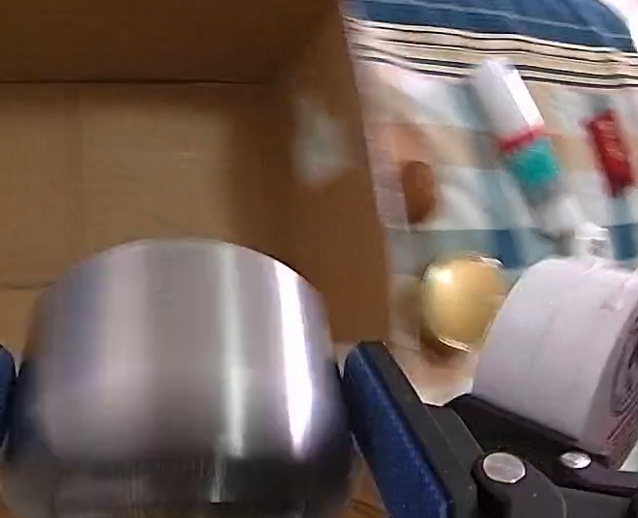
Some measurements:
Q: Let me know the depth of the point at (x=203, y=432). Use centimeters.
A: 8.8
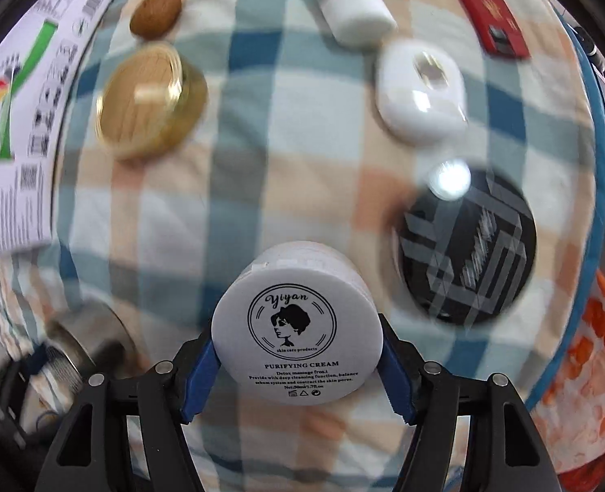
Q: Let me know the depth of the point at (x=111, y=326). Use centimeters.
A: 12.8
